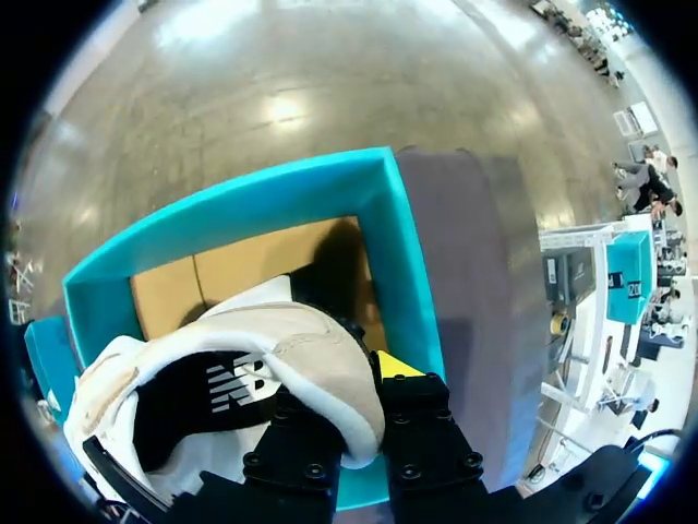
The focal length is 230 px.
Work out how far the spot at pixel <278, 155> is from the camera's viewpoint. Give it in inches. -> 38.8in.
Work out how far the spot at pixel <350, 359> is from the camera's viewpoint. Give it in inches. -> 3.0in.
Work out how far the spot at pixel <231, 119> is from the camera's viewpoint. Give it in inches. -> 36.4in.
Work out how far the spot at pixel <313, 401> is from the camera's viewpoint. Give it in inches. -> 2.5in.
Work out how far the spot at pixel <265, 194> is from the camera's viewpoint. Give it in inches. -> 5.5in.
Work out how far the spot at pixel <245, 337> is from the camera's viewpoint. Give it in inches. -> 2.8in.
